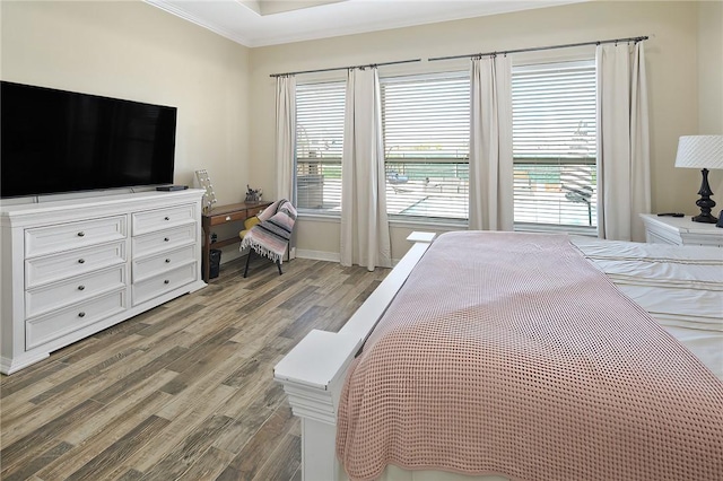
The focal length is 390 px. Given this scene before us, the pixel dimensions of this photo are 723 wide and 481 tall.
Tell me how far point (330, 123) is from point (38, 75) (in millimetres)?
2785

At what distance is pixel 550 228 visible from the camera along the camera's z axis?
3.97 m

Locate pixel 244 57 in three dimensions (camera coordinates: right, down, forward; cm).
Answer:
(-149, -234, 494)

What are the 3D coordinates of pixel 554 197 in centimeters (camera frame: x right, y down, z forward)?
(195, -44, 393)

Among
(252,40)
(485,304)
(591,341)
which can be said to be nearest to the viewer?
(591,341)

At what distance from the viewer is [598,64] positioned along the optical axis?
11.5 ft

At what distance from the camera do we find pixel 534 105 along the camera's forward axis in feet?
12.7

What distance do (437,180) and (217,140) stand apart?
103 inches

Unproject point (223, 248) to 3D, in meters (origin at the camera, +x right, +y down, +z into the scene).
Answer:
(-1.71, 0.10, 4.79)

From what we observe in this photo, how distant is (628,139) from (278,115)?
375 cm

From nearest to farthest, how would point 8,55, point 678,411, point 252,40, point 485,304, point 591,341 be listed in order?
point 678,411 < point 591,341 < point 485,304 < point 8,55 < point 252,40

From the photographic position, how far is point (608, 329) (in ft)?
3.64

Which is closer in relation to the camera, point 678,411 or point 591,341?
point 678,411

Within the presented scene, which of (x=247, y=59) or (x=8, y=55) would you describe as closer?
(x=8, y=55)

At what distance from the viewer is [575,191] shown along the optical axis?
3850 mm

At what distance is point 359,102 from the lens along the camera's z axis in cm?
441

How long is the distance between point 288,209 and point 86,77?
83.9 inches

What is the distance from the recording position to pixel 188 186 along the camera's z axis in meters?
4.15

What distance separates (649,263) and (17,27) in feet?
13.5

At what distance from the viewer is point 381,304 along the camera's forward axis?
1.61 metres

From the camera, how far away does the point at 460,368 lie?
3.14 ft

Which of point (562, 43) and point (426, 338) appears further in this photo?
point (562, 43)

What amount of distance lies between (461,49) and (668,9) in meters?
1.75
